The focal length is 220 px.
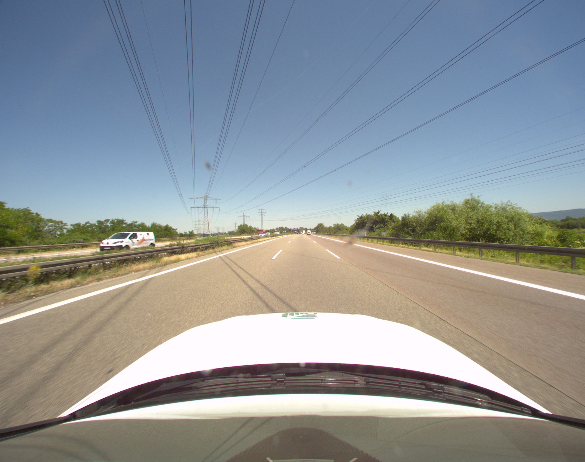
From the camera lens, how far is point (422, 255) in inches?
523

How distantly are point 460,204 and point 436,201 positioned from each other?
2717mm

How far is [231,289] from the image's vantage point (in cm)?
598

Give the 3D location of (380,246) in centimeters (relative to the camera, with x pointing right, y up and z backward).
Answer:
(784, -158, -2050)

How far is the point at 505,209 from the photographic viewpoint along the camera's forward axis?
22.4 m

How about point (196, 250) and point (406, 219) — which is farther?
point (406, 219)

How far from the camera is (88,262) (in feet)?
26.4

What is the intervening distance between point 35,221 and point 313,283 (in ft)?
257

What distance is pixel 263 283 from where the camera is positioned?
21.4ft

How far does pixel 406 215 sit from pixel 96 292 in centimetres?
3001

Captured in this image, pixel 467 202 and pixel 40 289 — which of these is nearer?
pixel 40 289

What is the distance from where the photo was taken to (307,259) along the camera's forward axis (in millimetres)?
12066

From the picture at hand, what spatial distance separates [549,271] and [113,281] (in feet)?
48.6

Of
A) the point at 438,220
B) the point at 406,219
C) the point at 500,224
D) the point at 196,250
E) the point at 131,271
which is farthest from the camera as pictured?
the point at 406,219

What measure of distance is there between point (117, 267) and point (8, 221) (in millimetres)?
24760

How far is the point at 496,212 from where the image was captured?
2142 centimetres

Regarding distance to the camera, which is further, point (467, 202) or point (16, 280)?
point (467, 202)

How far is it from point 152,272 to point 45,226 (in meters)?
76.3

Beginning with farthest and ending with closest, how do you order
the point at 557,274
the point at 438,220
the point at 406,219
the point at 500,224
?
the point at 406,219
the point at 438,220
the point at 500,224
the point at 557,274

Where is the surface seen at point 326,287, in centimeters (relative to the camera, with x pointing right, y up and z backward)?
(83, -156, -599)

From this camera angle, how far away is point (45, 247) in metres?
22.4

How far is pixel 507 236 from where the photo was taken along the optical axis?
1908cm

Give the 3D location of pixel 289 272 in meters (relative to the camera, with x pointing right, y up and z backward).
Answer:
(-0.27, -1.61, -8.28)
